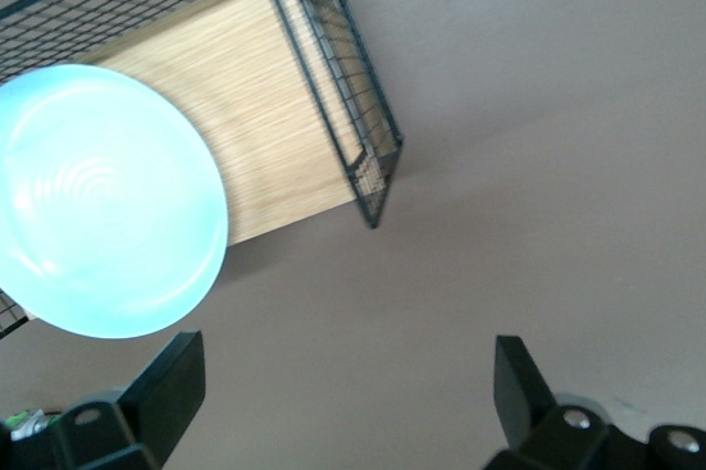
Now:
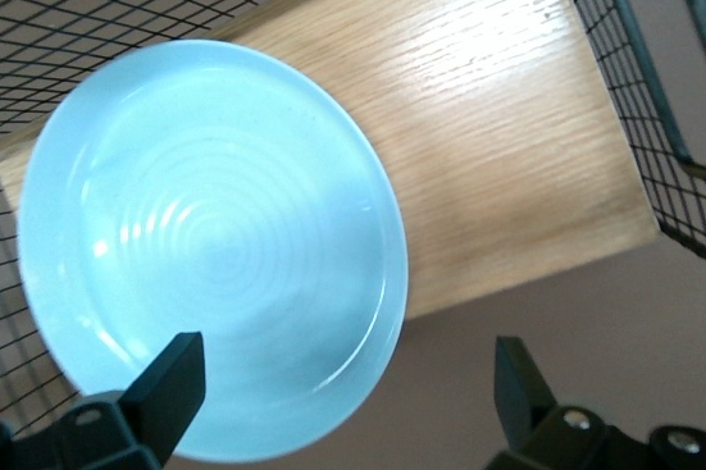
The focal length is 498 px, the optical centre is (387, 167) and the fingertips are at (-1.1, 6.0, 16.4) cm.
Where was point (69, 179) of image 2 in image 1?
out of view
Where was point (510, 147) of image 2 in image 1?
[292, 133]
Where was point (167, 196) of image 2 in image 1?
[67, 166]
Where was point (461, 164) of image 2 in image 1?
[263, 144]
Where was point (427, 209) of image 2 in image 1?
[244, 172]
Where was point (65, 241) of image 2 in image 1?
out of view
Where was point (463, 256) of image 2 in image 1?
[268, 202]
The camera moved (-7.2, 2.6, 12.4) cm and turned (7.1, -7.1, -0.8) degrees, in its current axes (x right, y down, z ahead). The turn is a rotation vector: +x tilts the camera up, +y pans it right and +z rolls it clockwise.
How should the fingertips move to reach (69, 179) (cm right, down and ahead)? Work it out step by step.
Match in image 1: out of view, so can't triangulate
Depth: about 23.6 cm
Right of the camera: about -15.3 cm
Down from the camera: about 0.6 cm
Offset = (right, down, depth) - fingertips = (-15.3, 0.6, 23.6) - (-1.1, 6.0, 16.4) = (-14.2, -5.4, 7.2) cm
Would closing now pinch that exact spot? no
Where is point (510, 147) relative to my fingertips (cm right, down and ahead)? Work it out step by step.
Match in image 1: (292, 133)
Lens distortion: small
Without the rotation = (292, 133) rotated by (-7.1, 7.1, 0.8) degrees = (355, 194)
Parallax in x = 355 - 510 = -155 px
Pixels from centre = 355 - 387 = -32 px
Depth = (focal length * move right - pixels from centre * move ahead) / parallax = (498 * (-7.2) - (-32) * 12.4) / (-155) = (-3585.6 - (-396.8)) / (-155) = -3188.8 / (-155) = 20.6 cm
Right of the camera = (x - centre x) * depth / focal length = (510 - 387) * 20.6 / 498 = 5.1 cm
Down from the camera = (y - centre y) * depth / focal length = (147 - 167) * 20.6 / 498 = -0.8 cm
Offset = (right, down, depth) - fingertips = (5.1, -0.8, 20.6) - (-1.1, 6.0, 16.4) = (6.2, -6.8, 4.2) cm
Would closing now pinch that exact spot? no
